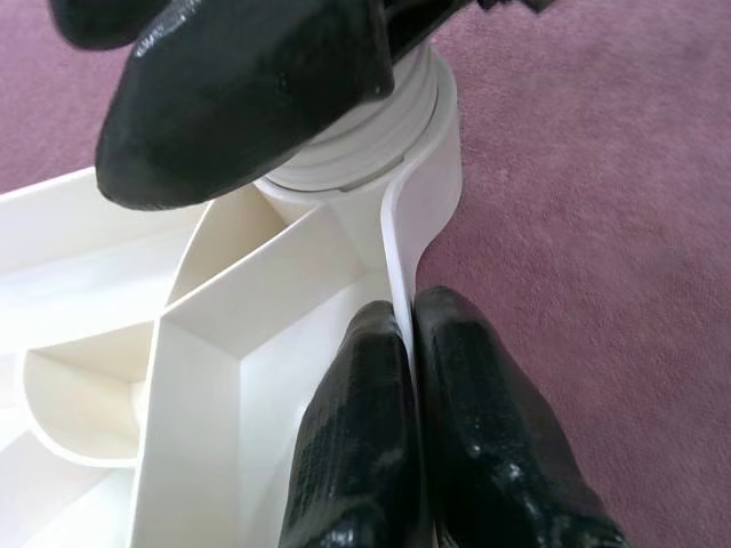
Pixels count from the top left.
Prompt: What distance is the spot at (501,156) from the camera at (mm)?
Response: 167mm

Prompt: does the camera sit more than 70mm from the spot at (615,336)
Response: Yes

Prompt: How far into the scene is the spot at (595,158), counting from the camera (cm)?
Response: 15.6cm

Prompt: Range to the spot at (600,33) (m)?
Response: 0.179m

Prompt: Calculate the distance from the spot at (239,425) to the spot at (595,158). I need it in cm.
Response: 14.6cm

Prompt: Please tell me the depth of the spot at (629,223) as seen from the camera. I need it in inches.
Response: 5.6in

